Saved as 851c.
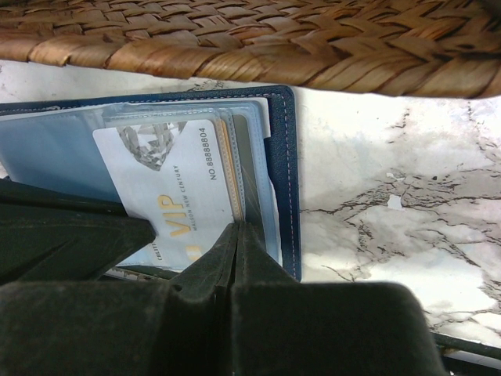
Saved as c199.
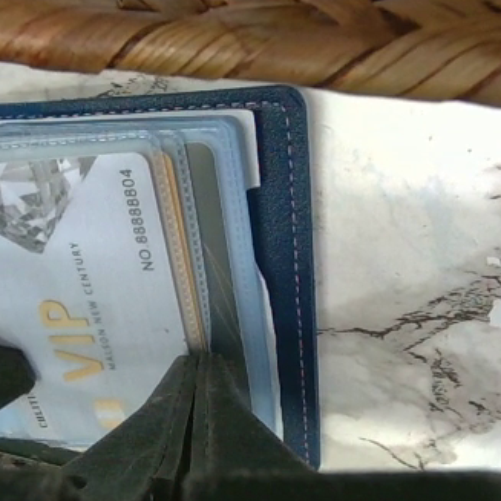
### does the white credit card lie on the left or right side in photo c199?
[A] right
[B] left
B

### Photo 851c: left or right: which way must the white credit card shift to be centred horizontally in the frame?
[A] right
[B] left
A

